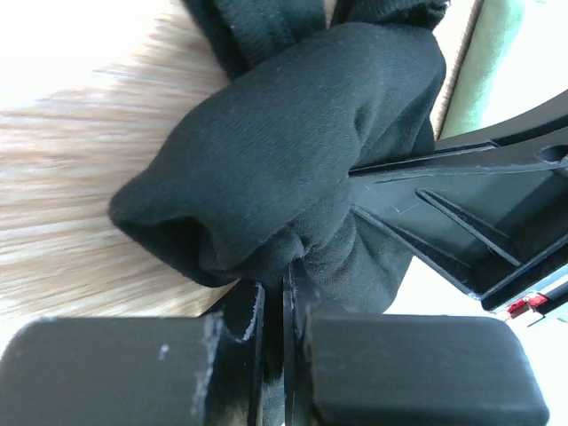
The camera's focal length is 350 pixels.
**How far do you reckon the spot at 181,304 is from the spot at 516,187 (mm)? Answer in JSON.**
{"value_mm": 133}

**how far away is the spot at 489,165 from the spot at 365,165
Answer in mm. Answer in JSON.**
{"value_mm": 46}

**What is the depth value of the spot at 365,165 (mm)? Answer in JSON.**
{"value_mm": 148}

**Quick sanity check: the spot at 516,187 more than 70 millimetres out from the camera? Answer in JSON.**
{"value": true}

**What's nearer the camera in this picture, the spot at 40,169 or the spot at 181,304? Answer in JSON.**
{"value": "spot at 40,169"}

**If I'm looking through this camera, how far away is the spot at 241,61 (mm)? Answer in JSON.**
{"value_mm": 104}

